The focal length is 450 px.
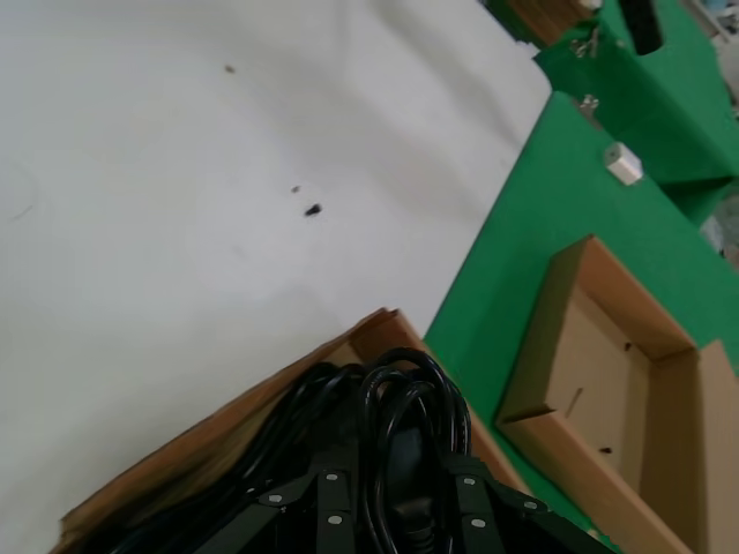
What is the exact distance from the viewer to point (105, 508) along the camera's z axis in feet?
0.62

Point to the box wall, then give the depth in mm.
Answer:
(231, 446), 240 mm

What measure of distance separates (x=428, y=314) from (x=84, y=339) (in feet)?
0.78

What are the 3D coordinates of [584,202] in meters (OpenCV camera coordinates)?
(0.292, -0.106, 0.617)

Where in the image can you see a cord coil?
(397, 376)

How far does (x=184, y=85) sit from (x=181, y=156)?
0.213 feet

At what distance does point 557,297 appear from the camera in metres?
0.42

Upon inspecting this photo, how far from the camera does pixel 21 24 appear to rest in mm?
276

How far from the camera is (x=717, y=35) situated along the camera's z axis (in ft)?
11.55

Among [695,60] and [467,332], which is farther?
[695,60]

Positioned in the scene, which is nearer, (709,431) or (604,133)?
(709,431)

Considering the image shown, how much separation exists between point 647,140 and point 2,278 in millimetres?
1353

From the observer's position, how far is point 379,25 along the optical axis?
52.0 cm

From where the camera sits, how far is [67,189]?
0.25 meters

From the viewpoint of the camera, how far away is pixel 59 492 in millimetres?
196

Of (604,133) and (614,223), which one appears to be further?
(604,133)

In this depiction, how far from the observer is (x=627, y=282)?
0.46 m

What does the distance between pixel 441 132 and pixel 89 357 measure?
1.319 ft

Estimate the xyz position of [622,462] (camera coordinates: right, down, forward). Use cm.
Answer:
(23.3, 16.9, 41.5)
